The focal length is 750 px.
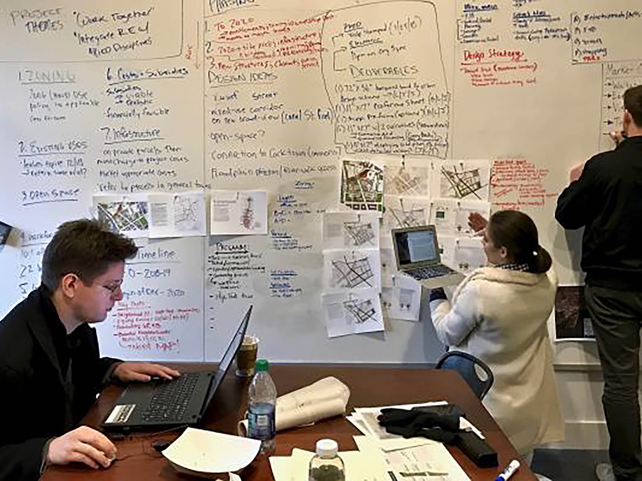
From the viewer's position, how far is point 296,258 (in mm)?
3350

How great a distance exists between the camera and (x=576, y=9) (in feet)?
10.6

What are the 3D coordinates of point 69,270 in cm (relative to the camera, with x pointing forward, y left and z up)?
(200, 68, -8)

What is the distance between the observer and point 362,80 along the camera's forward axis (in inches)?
129

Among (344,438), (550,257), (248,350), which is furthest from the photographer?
(550,257)

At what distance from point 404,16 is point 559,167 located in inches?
37.4

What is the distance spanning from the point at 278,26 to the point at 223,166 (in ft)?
2.14

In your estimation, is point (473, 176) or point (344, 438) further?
point (473, 176)

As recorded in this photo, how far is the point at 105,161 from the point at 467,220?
64.0 inches

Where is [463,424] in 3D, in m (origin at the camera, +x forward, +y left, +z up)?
(1.90, -0.36, -0.46)

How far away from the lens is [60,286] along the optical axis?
200 cm

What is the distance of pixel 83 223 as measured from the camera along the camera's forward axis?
2.11 meters

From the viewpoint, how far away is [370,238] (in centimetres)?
333

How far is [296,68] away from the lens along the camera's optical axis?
3.26 m

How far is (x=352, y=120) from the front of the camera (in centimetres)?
329

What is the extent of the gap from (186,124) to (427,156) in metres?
1.07

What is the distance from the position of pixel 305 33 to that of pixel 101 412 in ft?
6.33

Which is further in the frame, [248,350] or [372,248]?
[372,248]

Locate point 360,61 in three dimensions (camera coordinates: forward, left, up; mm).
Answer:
(3257, -173, 778)

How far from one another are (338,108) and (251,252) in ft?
2.44

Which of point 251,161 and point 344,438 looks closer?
point 344,438

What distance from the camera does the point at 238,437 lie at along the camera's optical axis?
174cm

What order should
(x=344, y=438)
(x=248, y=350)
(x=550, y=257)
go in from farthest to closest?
(x=550, y=257), (x=248, y=350), (x=344, y=438)
